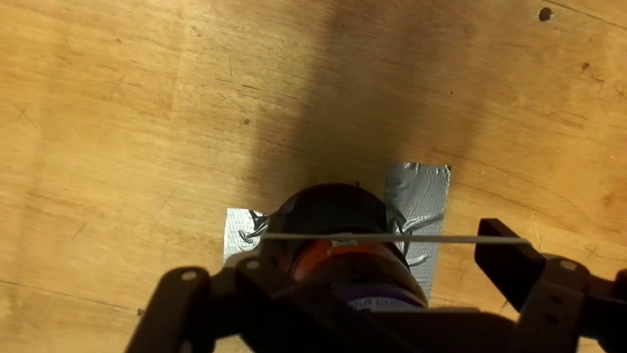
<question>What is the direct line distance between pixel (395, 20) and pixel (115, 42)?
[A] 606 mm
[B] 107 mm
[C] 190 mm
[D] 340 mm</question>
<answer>C</answer>
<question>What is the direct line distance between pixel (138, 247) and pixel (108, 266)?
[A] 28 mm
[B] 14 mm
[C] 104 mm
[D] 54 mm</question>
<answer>A</answer>
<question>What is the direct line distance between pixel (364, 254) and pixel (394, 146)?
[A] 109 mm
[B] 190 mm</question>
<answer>A</answer>
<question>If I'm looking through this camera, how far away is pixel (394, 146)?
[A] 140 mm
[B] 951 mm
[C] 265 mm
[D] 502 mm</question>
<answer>C</answer>
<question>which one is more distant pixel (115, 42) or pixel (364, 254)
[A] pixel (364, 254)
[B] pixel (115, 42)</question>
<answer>B</answer>
